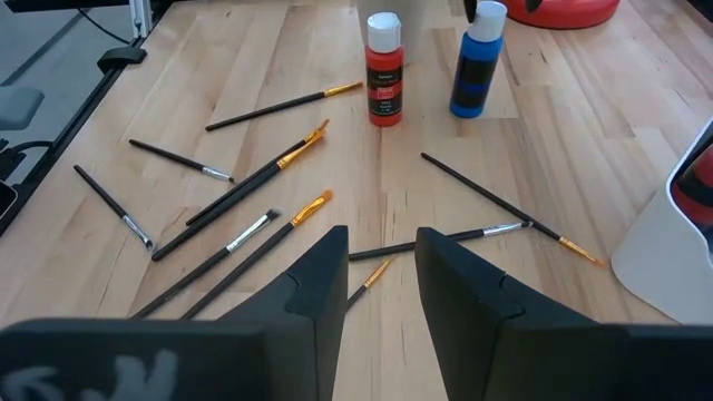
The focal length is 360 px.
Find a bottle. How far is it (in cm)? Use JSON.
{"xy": [384, 49], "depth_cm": 29.6}
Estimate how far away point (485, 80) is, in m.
0.32
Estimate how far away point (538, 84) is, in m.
0.38
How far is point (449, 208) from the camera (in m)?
0.29
